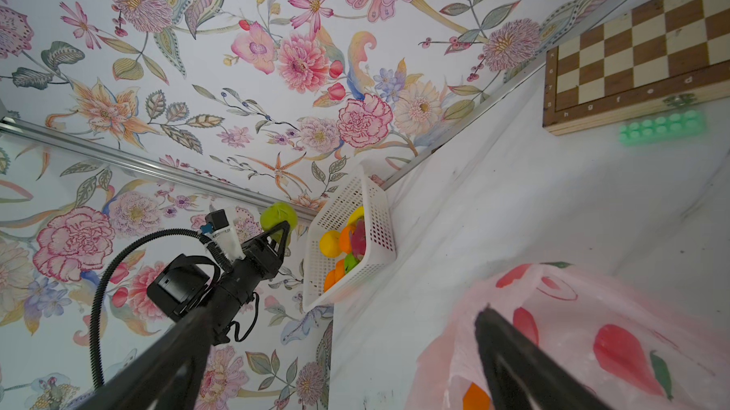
1. Which way to the pink plastic bag at pixel (654, 365) from the tool tip, left or right?
Options: left | right
right
2. Compute the depth of the chessboard at pixel (656, 61) in camera coordinates.
Options: 498 mm | 290 mm | 852 mm
290 mm
3. If we only count the gripper's forward direction, how far is the pink plastic bag at pixel (654, 365) from the fingertips?
Options: 91 mm | 183 mm | 368 mm
91 mm
4. Should the end effector go left or right so it's aligned with the chessboard at pixel (656, 61)?
Options: right | left
right
